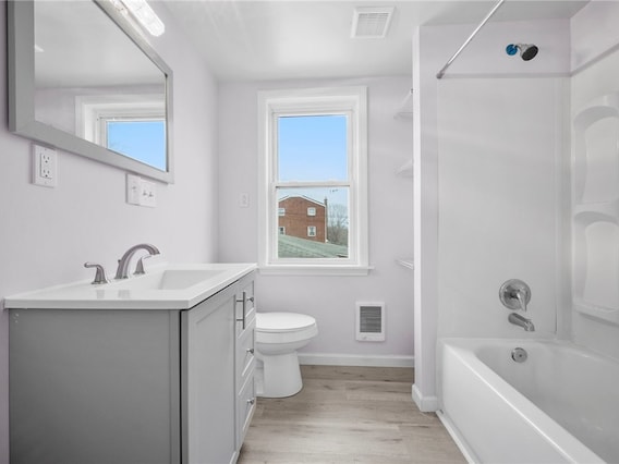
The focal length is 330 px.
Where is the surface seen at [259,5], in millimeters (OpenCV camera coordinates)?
(-255, -1161, 1701)

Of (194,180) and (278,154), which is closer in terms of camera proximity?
(194,180)

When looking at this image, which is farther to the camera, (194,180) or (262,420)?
(194,180)

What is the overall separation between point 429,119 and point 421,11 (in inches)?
21.8

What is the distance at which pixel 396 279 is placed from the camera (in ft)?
8.17

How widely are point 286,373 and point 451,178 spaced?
1.52 metres

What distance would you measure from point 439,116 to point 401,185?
0.67 metres

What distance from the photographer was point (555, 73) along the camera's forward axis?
185cm

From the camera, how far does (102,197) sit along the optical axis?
1230 mm

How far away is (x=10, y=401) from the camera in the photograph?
0.84 metres

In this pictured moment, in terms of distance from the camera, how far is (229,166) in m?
2.57

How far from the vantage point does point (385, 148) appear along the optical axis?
248 cm

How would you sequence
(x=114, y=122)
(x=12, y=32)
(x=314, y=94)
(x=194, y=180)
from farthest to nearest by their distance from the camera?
(x=314, y=94)
(x=194, y=180)
(x=114, y=122)
(x=12, y=32)

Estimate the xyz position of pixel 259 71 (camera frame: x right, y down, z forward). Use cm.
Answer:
(-36, -116, 238)

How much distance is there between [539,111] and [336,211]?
1.41m

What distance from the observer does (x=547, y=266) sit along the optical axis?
185 cm

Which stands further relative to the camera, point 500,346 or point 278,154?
point 278,154

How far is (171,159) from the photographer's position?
1708 millimetres

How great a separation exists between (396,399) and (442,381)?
34 cm

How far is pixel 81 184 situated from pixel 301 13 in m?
1.40

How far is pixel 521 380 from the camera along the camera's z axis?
5.64 feet

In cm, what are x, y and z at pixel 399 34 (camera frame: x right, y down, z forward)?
(53, -117, 196)

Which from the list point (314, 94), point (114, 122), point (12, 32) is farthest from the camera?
point (314, 94)
